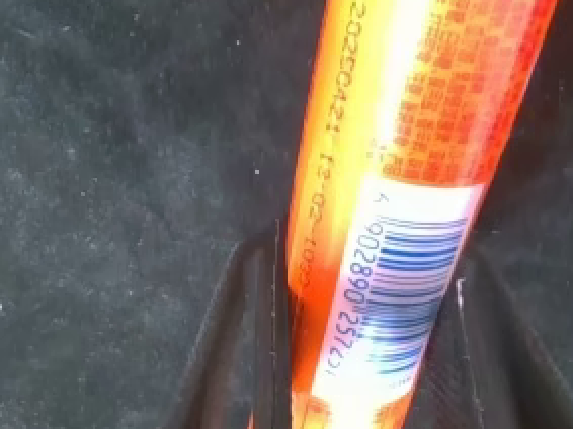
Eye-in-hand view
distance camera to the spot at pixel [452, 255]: 0.098 m
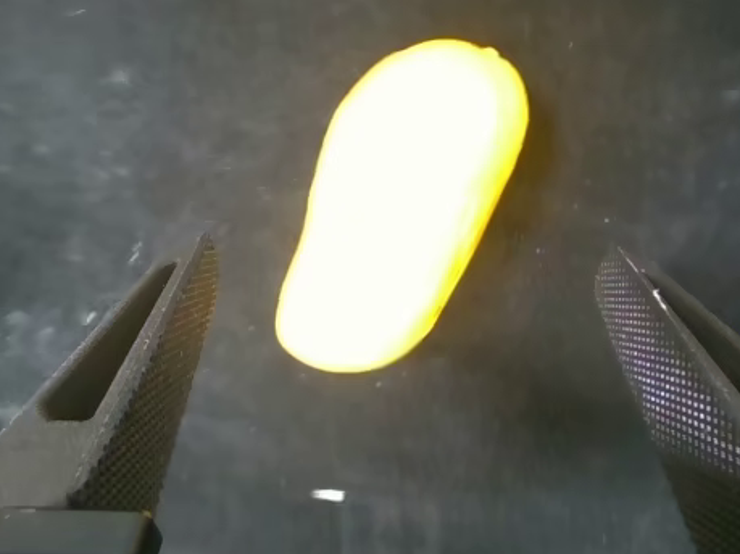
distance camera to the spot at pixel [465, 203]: 0.154 m
